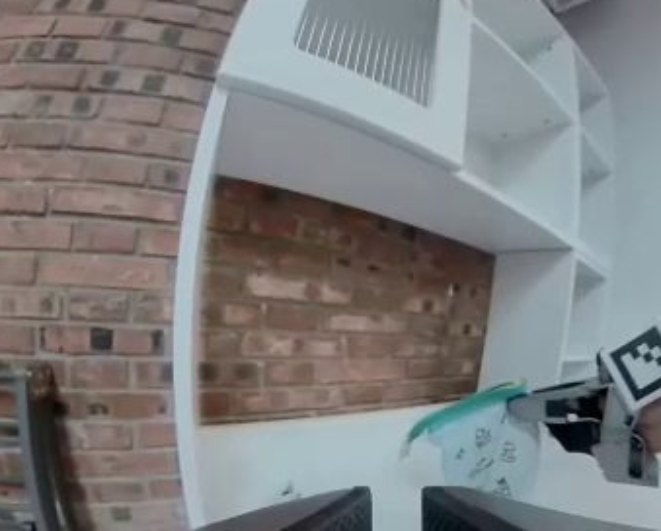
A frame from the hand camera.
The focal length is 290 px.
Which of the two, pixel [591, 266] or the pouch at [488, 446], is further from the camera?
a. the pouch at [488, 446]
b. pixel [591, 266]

b.

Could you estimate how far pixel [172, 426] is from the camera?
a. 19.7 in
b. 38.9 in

a.

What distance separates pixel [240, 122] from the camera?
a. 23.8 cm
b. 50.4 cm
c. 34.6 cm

c.

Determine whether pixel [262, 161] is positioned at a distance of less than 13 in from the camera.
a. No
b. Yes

a.

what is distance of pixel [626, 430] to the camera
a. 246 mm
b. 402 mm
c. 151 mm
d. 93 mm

c.

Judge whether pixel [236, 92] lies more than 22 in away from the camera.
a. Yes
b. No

b.

